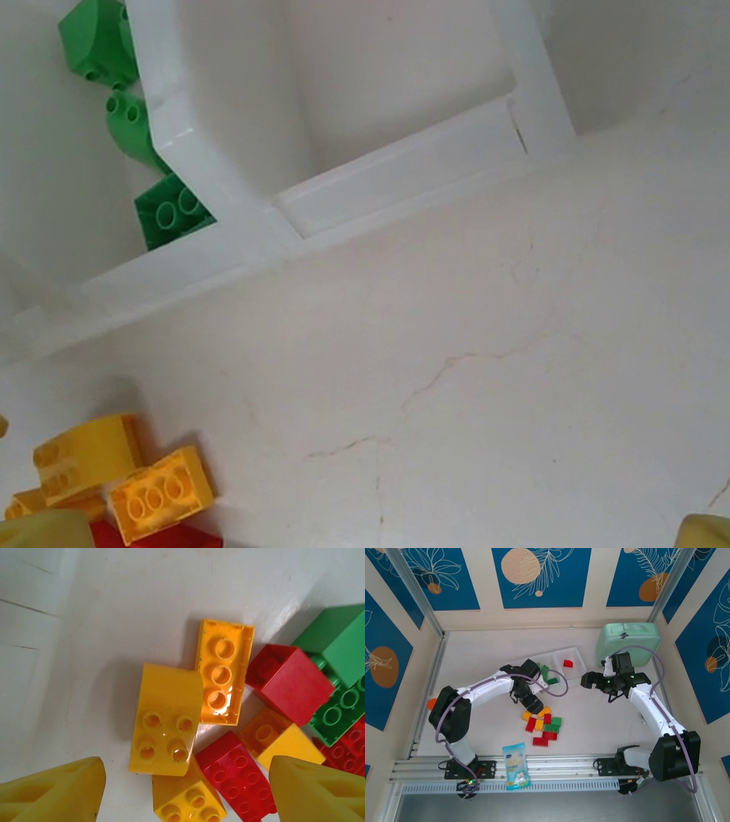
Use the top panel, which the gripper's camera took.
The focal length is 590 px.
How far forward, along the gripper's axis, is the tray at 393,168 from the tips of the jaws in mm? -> Something like 138 mm.
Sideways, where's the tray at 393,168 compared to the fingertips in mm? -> From here, 4 mm to the right.
